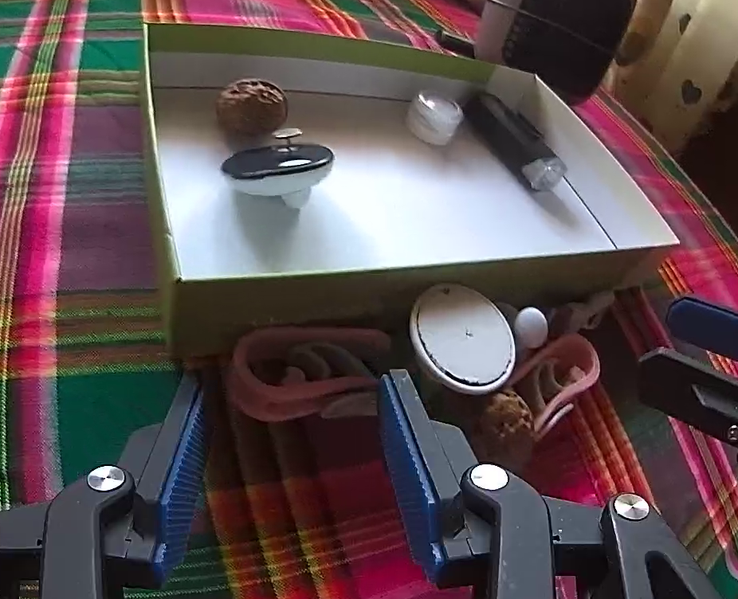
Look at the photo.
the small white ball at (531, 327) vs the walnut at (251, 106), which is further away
The walnut

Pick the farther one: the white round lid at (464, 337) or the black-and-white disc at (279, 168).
The black-and-white disc

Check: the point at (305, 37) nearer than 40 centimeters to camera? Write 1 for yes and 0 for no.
1

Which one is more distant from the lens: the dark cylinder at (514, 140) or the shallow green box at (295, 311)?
The dark cylinder

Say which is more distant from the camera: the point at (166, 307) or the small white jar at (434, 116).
The small white jar at (434, 116)

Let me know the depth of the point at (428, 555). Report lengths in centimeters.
About 7.2 centimeters

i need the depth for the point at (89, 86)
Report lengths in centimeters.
About 18.6 centimeters

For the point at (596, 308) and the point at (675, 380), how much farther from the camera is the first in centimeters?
About 7.6 centimeters

